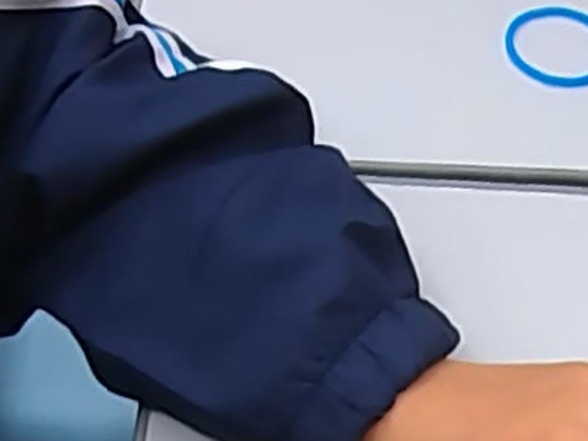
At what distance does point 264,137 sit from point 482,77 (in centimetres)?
24.6

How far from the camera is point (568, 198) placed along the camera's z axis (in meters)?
0.458

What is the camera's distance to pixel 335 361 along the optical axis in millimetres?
347

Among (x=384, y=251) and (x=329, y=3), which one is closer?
(x=384, y=251)

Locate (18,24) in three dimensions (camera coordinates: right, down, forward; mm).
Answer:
(-114, -81, 400)

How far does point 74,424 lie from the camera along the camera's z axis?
691mm

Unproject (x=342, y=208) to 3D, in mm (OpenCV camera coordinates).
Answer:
(19, -5, 381)

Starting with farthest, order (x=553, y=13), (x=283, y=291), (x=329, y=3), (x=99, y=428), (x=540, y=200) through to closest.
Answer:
1. (x=99, y=428)
2. (x=329, y=3)
3. (x=553, y=13)
4. (x=540, y=200)
5. (x=283, y=291)

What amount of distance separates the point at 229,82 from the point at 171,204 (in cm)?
5.9

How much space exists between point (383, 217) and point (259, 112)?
0.065 metres

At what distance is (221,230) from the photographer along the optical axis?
0.372 m

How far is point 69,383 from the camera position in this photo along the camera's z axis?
0.685 m

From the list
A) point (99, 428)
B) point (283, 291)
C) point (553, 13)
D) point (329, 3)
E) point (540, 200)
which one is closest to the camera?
point (283, 291)

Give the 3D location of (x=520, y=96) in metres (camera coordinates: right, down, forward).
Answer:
(0.140, -0.077, 0.602)

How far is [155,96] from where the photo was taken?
0.395m

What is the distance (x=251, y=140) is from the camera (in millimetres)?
394

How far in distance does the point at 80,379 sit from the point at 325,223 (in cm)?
36.4

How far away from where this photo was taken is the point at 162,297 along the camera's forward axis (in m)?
0.368

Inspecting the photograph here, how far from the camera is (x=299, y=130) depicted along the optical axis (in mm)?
401

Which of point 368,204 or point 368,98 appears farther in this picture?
point 368,98

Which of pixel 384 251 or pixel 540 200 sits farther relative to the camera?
pixel 540 200

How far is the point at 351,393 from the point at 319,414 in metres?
0.013

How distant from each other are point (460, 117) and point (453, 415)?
325mm
